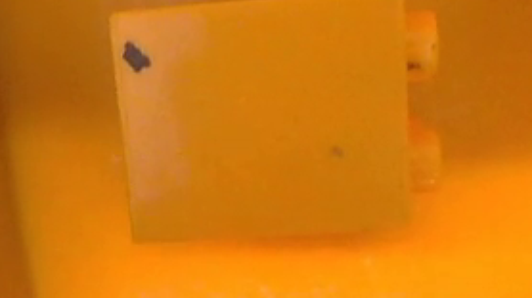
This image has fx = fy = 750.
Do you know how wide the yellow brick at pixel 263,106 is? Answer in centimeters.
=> 3.7 centimetres
